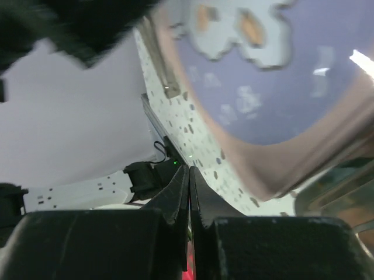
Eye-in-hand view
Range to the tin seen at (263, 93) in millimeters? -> Approx. 120 mm.
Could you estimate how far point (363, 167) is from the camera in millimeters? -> Approx. 147 mm.
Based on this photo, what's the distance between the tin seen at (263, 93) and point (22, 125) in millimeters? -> Approx. 718 mm.
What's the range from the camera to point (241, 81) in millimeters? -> Approx. 133 mm.
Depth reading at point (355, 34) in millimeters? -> Approx. 69 mm.
